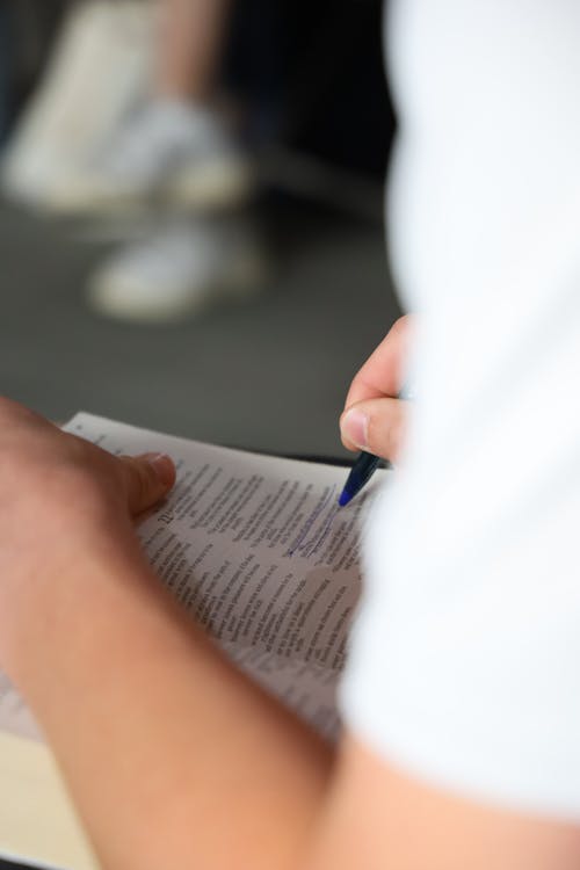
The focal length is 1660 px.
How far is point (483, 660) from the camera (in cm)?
47.2
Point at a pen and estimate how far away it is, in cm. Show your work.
Location: (364, 466)
Opposite edges: (341, 506), (410, 389)
Span in the image = sqrt((410 - 341)^2 + (506 - 389)^2) = 136 px
Real span ≈ 6.1 cm
Depth = focal length * real span / span in the image = 1660 * 6.1 / 136 = 74.5 cm
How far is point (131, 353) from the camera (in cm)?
177.8
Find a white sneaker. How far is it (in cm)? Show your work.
Location: (159, 165)
Opposite edges: (52, 190), (238, 149)
Span in the image = sqrt((238 - 52)^2 + (190 - 149)^2) = 190 px
Real span ≈ 24.6 cm
Depth = focal length * real span / span in the image = 1660 * 24.6 / 190 = 214.9 cm
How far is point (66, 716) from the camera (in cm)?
56.0
